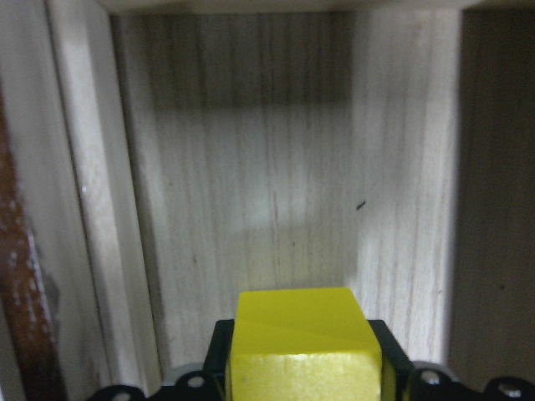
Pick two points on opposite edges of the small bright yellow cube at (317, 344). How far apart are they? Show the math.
Actual span ≈ 4.8 cm
Edge pixels: (231, 344), (378, 344)
Span in the image = 378 - 231 = 147 px
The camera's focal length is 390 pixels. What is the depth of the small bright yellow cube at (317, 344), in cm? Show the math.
Depth = focal length · actual span / span in the image = 390 · 4.8 / 147 = 12.7 cm
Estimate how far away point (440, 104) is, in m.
0.166
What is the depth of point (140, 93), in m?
0.142
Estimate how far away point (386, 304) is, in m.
0.185
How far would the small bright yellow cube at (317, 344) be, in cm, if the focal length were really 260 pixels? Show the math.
Depth = focal length · actual span / span in the image = 260 · 4.8 / 147 = 8.5 cm
